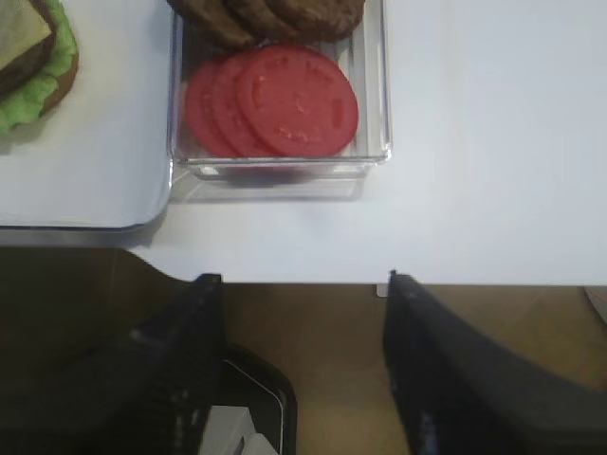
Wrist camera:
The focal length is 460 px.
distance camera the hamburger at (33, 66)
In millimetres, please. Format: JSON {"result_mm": 298}
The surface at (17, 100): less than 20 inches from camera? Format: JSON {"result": true}
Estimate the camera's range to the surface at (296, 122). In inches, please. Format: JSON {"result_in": 11.8}
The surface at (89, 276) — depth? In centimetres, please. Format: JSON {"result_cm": 90.7}
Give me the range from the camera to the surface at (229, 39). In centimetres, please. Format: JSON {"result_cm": 29.1}
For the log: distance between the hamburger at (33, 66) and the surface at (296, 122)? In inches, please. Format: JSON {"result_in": 6.7}
